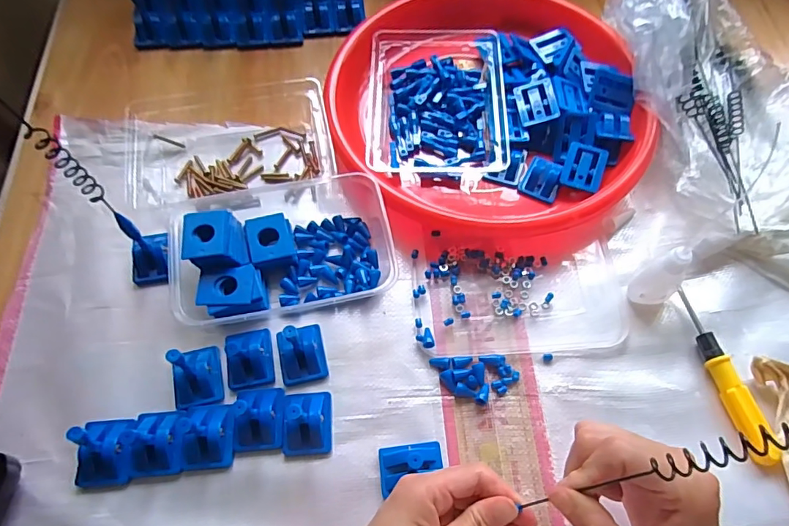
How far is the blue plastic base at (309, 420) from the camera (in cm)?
34.1
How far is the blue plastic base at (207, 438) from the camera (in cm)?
33.4
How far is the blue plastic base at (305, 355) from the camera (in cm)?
35.2
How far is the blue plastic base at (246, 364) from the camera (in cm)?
35.8
